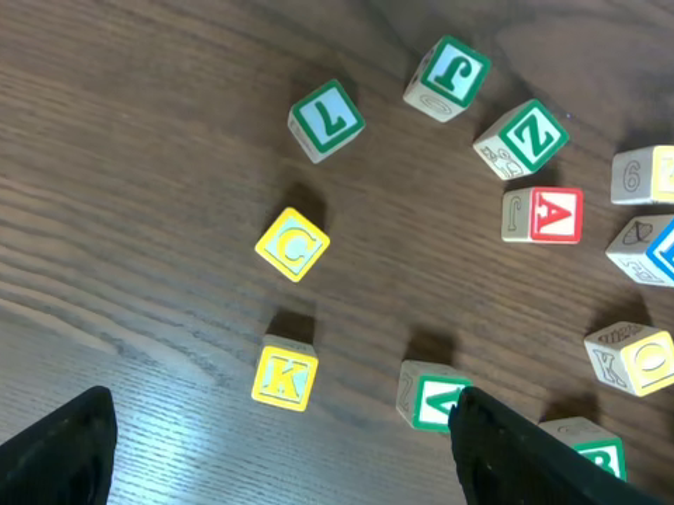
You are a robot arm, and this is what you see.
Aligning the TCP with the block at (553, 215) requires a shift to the right.
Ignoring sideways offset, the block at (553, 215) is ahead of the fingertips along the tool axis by 16cm.
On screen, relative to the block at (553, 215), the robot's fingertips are lower.
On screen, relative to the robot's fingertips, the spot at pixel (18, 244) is higher.
